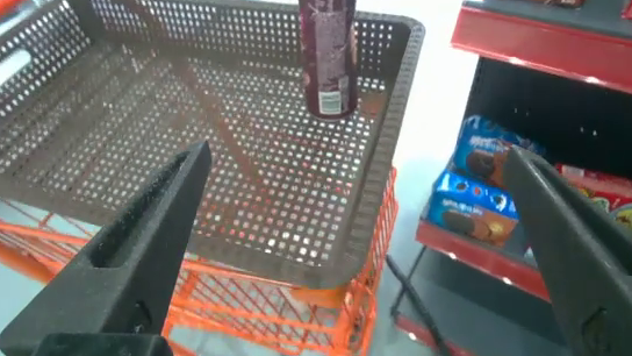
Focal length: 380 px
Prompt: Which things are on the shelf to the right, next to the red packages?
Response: Blue packages

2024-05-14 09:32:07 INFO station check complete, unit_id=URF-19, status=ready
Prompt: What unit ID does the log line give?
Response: The unit ID is URF-19.

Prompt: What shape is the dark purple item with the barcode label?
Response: It is shaped like a tall cylinder.

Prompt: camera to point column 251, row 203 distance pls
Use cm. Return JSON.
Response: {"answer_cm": 39.5}

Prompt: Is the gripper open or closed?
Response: The gripper is open.

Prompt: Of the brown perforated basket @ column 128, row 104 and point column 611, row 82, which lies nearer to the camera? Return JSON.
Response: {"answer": "point column 611, row 82"}

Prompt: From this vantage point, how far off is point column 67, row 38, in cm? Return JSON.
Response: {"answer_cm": 56.3}

